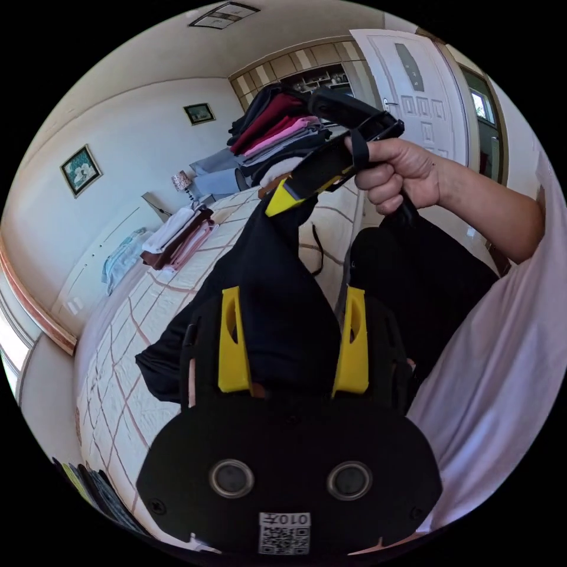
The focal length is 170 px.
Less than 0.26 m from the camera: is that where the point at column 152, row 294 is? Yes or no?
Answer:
no
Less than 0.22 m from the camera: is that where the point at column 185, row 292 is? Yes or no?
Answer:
no
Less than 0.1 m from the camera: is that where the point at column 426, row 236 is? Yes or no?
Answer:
no
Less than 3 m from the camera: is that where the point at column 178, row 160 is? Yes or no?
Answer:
yes
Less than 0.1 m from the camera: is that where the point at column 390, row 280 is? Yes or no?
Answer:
no
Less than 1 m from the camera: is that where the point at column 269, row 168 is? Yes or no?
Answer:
yes
